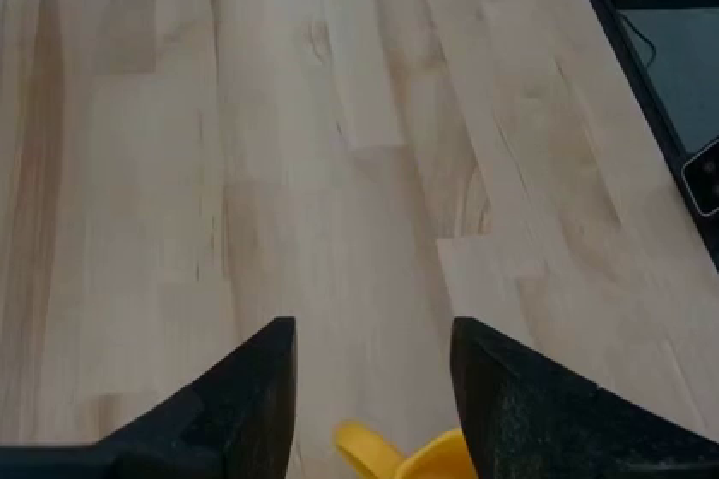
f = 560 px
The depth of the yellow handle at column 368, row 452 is 241 millimetres.
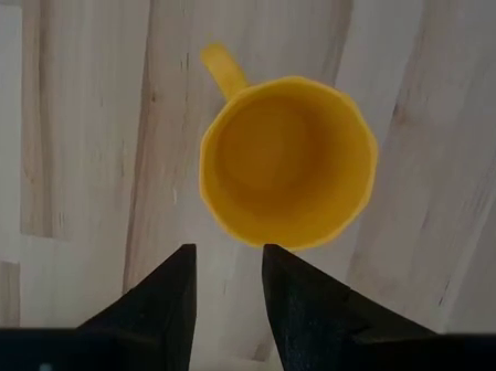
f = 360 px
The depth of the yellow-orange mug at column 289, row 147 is 265 millimetres.
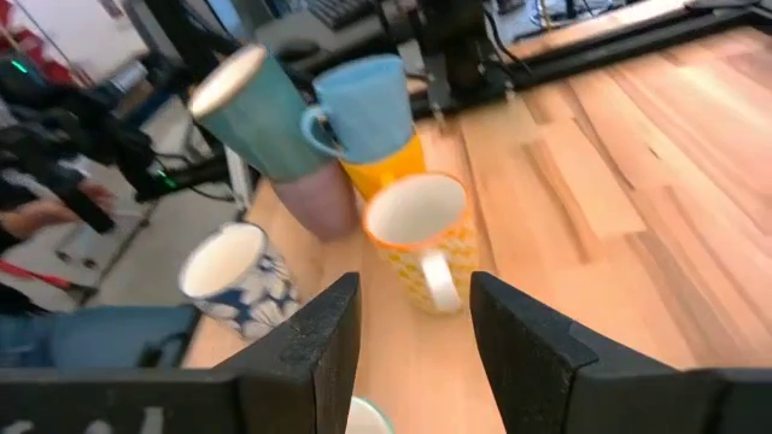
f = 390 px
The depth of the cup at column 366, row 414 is 199 millimetres.
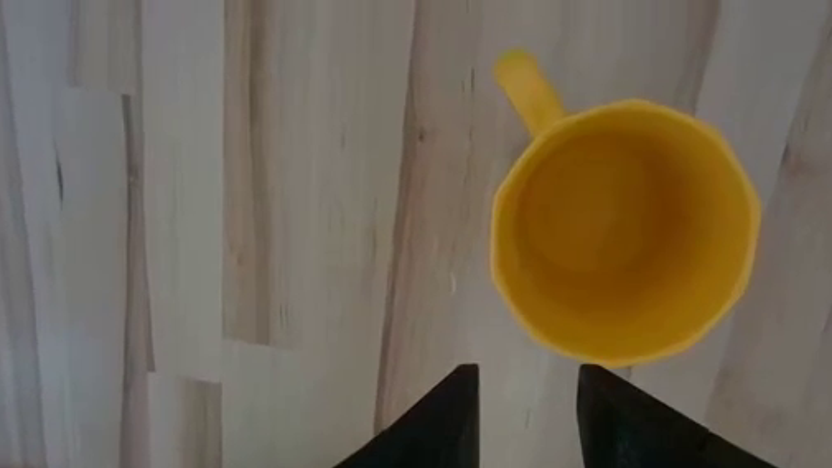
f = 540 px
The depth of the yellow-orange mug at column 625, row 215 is 264 millimetres.
